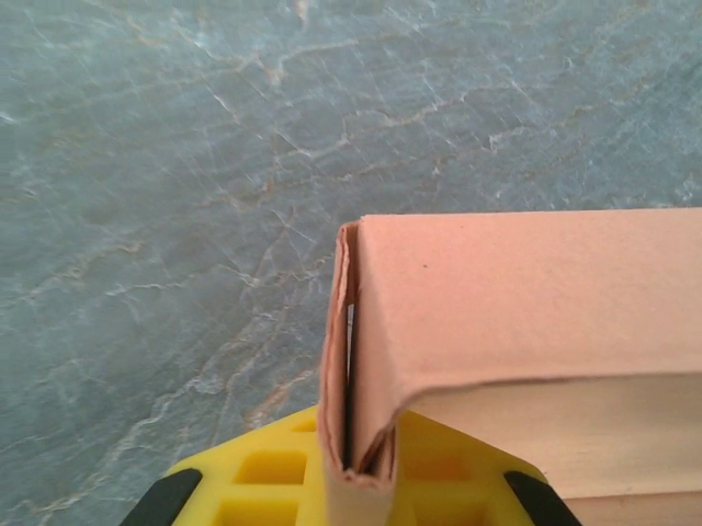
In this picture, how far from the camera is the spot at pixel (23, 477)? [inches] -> The spot at pixel (23, 477) sits about 5.6 inches away.
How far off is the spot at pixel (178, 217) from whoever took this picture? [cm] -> Around 19.9 centimetres.
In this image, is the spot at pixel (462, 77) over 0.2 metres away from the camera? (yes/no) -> yes
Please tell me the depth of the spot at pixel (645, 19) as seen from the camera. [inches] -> Maybe 15.3 inches.
